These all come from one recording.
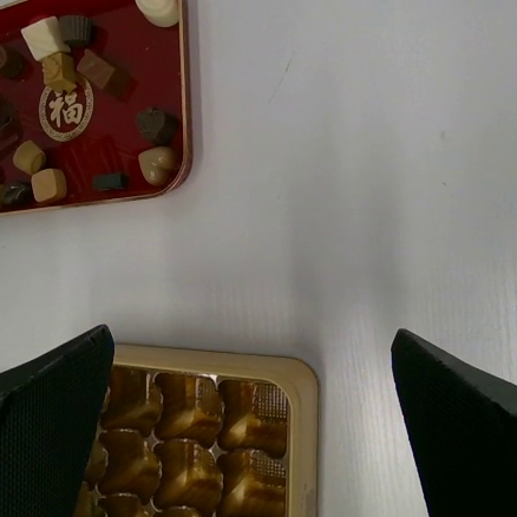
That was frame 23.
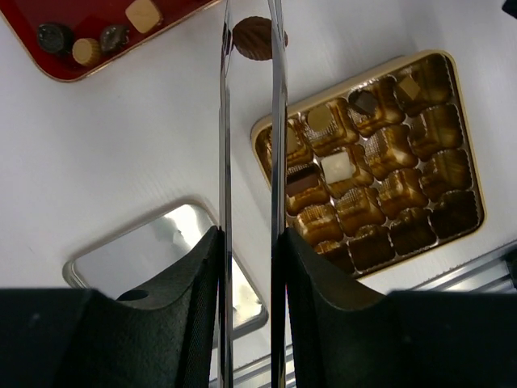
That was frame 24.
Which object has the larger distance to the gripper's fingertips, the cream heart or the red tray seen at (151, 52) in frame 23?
red tray
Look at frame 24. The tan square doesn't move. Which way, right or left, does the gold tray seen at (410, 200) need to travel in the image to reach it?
left
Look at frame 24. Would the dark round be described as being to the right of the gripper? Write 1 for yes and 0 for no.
0
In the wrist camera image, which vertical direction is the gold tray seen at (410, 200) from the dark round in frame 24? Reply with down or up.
down
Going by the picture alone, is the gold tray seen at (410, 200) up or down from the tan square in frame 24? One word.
down
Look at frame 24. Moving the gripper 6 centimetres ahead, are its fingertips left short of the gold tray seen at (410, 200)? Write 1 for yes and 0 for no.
1
